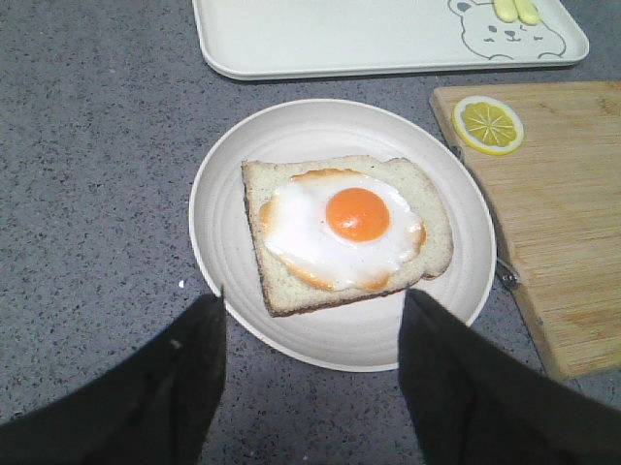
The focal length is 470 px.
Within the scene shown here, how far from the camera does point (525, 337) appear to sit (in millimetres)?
309

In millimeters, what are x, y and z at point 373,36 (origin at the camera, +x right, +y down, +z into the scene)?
(57, -161, 440)

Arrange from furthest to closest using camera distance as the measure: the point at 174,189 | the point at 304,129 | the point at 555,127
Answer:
the point at 555,127 → the point at 304,129 → the point at 174,189

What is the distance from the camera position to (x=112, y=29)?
391 mm

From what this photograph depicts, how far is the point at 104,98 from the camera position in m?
0.353

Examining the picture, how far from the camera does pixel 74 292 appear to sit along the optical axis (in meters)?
0.276

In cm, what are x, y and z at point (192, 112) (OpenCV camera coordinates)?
(-9.0, -7.4, 36.1)

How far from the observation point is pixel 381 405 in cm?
27.3

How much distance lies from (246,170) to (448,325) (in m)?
0.241

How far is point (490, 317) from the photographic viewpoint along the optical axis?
0.313 meters

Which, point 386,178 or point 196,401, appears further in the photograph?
point 386,178

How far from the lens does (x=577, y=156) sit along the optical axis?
15.31 inches

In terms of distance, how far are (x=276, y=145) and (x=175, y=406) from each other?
27.6 centimetres

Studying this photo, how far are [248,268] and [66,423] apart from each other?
0.762ft

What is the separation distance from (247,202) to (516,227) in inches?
7.41

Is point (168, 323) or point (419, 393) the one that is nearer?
point (419, 393)

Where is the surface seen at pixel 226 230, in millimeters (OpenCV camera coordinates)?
(-55, 12, 310)

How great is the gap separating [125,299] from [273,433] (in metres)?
0.113

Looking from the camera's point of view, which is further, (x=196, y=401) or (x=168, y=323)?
(x=168, y=323)

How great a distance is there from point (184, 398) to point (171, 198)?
0.247m

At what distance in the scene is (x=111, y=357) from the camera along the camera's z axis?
0.857 ft

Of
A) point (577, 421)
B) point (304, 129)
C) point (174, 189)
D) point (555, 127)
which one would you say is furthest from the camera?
point (555, 127)

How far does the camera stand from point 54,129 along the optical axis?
13.06 inches
